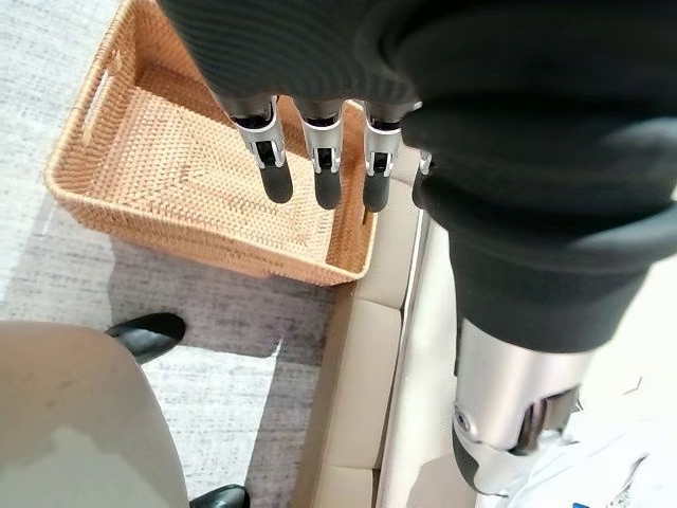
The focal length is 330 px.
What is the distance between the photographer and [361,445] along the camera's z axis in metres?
0.414

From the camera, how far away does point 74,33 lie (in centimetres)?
55.5

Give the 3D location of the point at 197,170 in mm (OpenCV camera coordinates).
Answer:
(-220, -152, 496)

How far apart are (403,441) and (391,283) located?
8.00 inches

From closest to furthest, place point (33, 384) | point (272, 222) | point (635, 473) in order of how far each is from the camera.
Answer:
point (33, 384) → point (635, 473) → point (272, 222)

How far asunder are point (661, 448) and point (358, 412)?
1.077 ft

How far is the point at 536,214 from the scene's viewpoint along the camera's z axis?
0.162ft

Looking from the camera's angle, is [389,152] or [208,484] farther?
[208,484]

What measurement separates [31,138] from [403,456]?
71.0 cm

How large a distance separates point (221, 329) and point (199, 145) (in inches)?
11.85

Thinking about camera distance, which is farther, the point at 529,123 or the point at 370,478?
the point at 370,478

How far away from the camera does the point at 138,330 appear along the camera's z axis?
0.496m

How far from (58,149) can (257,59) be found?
1.279ft

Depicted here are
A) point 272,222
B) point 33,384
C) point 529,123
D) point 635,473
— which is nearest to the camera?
point 529,123

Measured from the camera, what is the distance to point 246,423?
22.31 inches

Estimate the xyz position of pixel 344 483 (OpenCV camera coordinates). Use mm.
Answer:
(1, 259, 404)

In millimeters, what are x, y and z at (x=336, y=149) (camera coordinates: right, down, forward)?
(-3, -61, 164)

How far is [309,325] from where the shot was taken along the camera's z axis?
25.17 inches

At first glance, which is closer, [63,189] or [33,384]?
[33,384]

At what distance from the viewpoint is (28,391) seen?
0.452 ft

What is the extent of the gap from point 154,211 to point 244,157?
0.524 feet

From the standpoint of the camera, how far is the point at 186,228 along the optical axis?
382 mm

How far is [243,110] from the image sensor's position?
111mm
